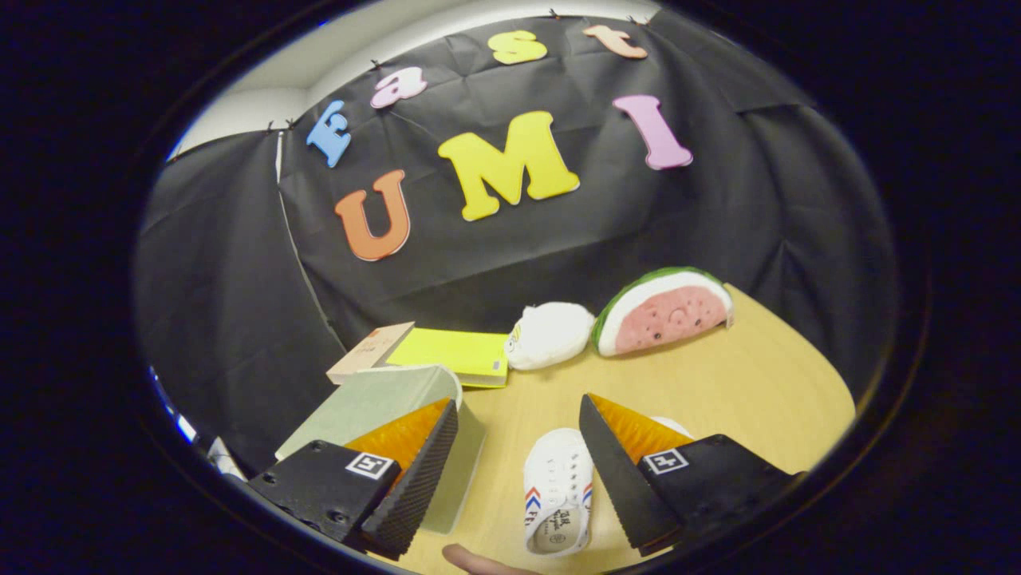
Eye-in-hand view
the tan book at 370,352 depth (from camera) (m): 0.518
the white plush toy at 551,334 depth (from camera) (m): 0.469
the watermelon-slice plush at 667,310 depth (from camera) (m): 0.409
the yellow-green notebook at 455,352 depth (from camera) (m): 0.519
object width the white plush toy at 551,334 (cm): 17.4
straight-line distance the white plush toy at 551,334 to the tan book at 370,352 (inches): 16.4
